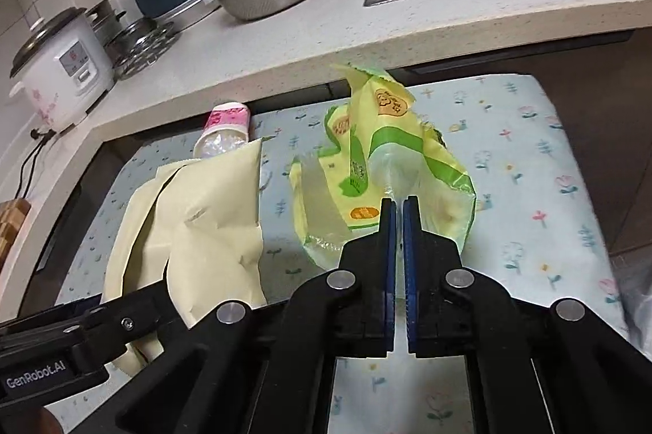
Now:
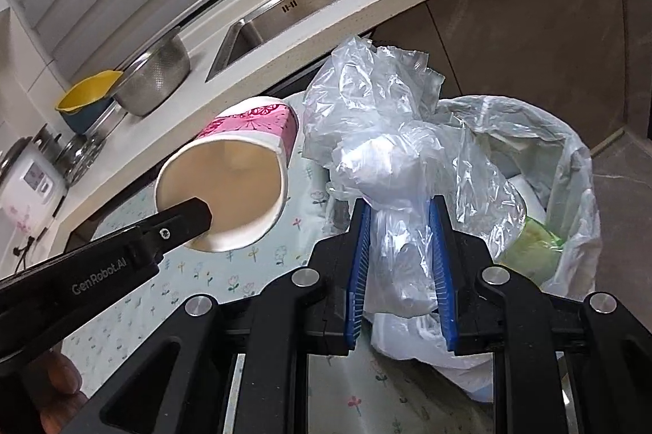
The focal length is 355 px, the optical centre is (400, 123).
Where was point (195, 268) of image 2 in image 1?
hidden
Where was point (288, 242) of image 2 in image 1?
hidden
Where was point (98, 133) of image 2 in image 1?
[174, 23]
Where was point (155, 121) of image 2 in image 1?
[262, 37]
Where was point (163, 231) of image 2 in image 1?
moved
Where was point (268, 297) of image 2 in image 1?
on the gripper
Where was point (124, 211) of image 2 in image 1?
[186, 145]
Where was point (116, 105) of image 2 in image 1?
out of view
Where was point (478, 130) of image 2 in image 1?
out of view
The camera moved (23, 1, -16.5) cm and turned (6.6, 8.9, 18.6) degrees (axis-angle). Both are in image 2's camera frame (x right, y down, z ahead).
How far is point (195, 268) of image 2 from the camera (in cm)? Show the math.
In image 1: hidden, so can't triangulate
Depth ≈ 35.1 cm
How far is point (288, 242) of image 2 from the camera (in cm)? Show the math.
In image 1: hidden, so can't triangulate
Depth ≈ 32.9 cm
